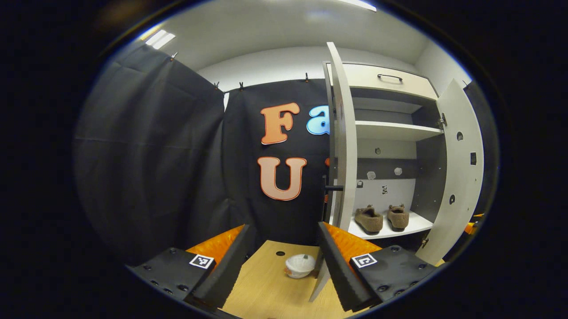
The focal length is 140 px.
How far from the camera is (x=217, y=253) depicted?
77mm

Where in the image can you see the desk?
(266, 288)

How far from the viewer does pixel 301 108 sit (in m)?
0.799

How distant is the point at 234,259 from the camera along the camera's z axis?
80 millimetres

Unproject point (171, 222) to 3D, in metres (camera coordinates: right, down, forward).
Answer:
(-0.569, 0.354, 0.485)

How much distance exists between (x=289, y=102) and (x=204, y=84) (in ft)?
2.142

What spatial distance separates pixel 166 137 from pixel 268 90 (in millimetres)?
740

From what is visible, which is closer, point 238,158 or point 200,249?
point 200,249

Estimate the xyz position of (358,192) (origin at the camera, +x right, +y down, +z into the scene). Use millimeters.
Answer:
(406, 193, 681)

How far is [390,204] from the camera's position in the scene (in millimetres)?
614

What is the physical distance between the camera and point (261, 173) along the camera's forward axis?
839 millimetres

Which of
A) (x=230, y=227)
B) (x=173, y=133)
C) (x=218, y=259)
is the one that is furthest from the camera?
(x=230, y=227)

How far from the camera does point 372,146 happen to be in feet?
2.170

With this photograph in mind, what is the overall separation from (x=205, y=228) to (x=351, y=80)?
111.0cm

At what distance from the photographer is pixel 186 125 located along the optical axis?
655 mm

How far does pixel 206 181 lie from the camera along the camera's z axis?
2.473 feet

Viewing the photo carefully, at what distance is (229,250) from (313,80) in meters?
1.046

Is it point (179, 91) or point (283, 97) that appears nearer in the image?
point (179, 91)
